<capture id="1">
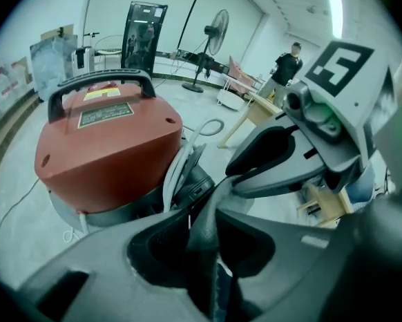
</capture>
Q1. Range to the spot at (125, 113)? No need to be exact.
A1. Approx. 93 millimeters

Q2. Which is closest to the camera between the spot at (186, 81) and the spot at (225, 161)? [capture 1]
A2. The spot at (225, 161)

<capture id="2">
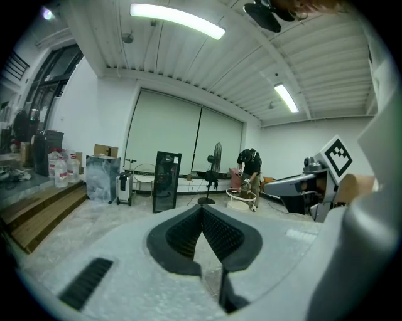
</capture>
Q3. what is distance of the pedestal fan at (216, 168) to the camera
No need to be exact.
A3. Approx. 2159 millimeters

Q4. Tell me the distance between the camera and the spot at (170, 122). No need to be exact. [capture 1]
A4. Approx. 110 millimeters

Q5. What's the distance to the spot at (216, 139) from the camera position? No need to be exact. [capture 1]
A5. Approx. 902 millimeters

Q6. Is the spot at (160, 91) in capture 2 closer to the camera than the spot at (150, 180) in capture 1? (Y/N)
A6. N

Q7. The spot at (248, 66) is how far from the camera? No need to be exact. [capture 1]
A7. Approx. 2127 millimeters

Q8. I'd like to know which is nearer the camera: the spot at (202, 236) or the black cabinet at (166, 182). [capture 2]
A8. The spot at (202, 236)

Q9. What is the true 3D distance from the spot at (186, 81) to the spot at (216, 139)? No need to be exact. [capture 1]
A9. Approx. 1911 millimeters

